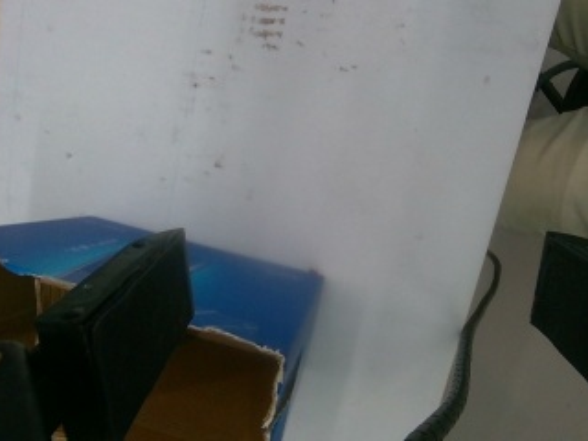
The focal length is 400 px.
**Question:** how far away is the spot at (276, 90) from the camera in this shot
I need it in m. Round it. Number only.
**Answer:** 0.36

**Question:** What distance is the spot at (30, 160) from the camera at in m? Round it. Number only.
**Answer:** 0.42

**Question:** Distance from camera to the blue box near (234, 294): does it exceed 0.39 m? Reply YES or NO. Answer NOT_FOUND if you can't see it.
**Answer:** NO

